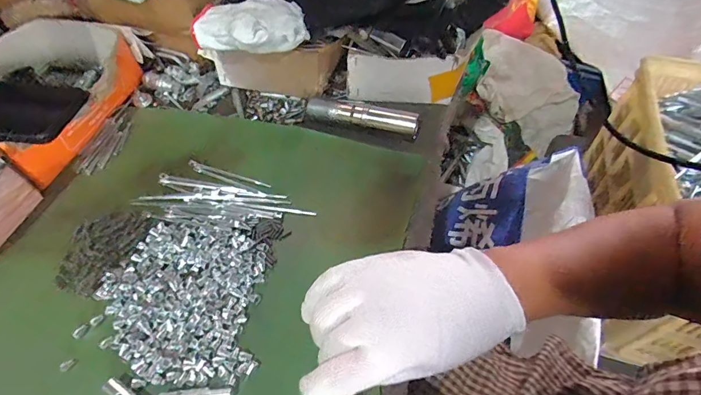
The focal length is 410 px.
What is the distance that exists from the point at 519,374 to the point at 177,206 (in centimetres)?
38.8

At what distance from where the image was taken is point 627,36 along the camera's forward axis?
109.1cm

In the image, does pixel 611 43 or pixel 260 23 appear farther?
pixel 611 43

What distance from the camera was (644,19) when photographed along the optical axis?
42.76 inches

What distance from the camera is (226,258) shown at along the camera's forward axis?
34.6 cm

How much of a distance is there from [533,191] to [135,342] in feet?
2.02

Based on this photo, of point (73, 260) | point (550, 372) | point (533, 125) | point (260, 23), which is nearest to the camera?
point (73, 260)

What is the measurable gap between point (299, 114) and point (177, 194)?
0.16 meters

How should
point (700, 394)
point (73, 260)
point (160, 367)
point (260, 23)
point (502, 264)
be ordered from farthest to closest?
point (260, 23)
point (73, 260)
point (160, 367)
point (502, 264)
point (700, 394)

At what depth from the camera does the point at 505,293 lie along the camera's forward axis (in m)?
0.25

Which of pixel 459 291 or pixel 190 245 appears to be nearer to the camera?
pixel 459 291

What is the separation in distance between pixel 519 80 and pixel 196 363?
0.97 meters

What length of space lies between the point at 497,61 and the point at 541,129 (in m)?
0.20

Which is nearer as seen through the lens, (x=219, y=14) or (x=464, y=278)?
(x=464, y=278)

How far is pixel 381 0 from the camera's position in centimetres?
46.9

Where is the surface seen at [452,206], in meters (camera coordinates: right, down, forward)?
(0.164, 0.014, 0.662)

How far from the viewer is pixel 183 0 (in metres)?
0.43

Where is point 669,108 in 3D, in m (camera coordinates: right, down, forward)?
(0.567, -0.157, 0.740)

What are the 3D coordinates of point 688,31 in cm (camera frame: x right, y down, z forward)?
(85.2, -41.7, 105.3)

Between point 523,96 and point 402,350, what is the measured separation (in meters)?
0.91

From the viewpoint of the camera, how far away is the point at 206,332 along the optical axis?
310mm

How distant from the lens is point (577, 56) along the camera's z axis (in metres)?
1.06

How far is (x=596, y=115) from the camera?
39.35 inches
